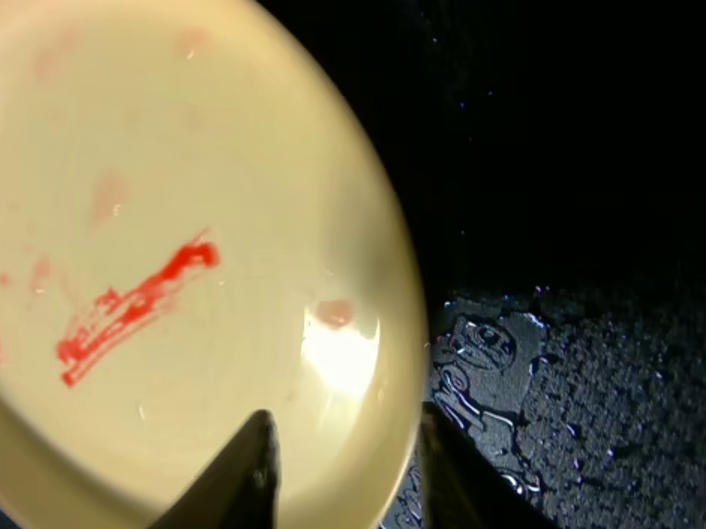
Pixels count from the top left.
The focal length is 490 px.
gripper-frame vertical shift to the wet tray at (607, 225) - Up: 3.7 cm
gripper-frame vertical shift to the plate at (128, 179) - Up: 3.8 cm
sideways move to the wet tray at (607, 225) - Right: 5.8 cm
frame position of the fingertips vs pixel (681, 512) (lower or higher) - Higher
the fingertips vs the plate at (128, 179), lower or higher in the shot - Lower
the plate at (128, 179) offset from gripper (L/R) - Left: 5.7 cm
